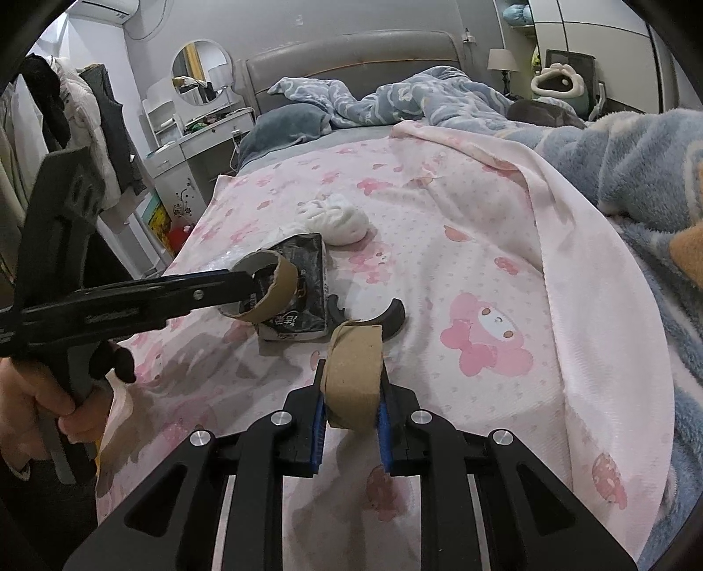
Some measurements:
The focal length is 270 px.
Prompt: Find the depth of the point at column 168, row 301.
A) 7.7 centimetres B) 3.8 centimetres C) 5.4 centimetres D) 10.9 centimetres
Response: D

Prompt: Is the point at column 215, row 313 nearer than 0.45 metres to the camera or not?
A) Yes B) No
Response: A

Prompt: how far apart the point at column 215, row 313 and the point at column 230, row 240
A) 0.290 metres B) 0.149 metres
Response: B

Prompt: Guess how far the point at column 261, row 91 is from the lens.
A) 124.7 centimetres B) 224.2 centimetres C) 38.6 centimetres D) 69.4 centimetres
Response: A

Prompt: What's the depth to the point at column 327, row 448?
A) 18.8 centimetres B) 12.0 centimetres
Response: B

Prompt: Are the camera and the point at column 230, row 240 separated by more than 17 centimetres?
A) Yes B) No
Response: A

